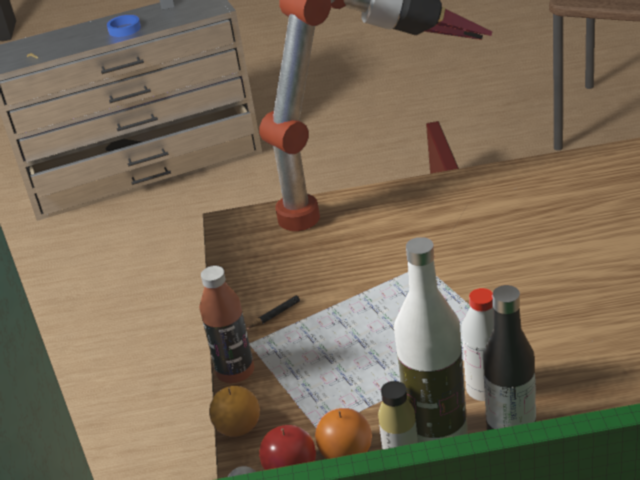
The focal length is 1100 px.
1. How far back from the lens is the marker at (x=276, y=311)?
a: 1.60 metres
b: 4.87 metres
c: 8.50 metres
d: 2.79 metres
a: 1.60 metres
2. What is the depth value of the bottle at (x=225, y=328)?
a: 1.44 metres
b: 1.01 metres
a: 1.44 metres
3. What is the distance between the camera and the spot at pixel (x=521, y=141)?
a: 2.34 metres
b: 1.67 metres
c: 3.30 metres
c: 3.30 metres
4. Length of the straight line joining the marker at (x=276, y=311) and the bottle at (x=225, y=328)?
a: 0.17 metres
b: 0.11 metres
a: 0.17 metres
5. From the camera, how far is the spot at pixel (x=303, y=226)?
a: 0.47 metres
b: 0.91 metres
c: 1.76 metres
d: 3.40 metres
c: 1.76 metres
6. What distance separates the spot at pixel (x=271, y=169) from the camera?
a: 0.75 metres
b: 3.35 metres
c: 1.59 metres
b: 3.35 metres
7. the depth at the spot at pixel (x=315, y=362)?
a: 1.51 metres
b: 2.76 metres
a: 1.51 metres
